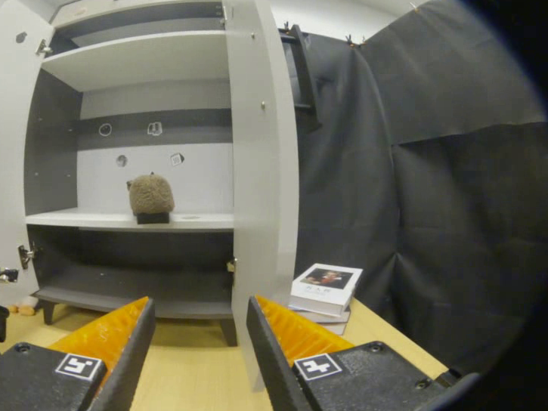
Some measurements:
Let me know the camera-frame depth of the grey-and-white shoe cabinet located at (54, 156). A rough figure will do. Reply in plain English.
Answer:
Estimated at 0.43 m.
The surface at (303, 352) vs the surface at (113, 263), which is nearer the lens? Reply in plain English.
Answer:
The surface at (303, 352), I think.
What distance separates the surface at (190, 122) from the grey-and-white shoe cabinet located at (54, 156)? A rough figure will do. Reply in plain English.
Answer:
My estimate is 0.41 m.
